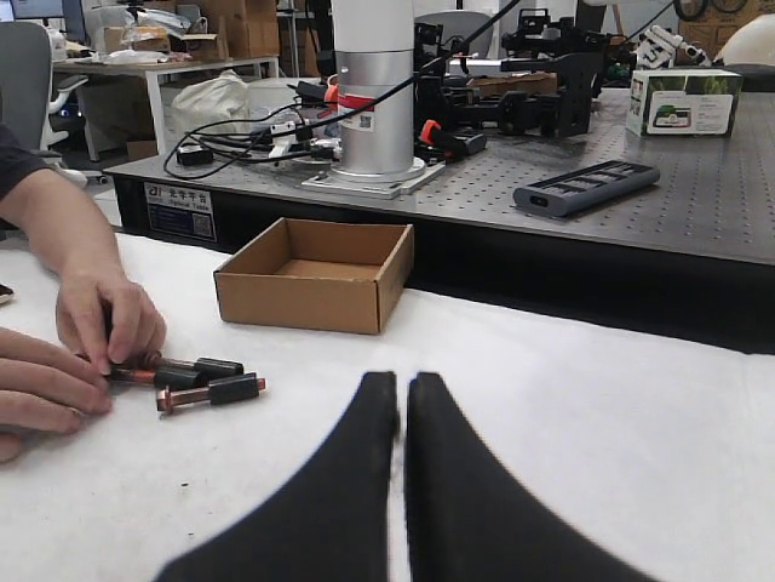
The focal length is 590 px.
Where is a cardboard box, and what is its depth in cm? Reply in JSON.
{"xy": [673, 102], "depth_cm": 88.1}
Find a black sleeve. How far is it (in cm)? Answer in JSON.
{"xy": [17, 163], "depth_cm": 65.2}
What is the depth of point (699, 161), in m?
0.81
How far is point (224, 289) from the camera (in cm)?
52.0
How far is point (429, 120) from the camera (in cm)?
83.3
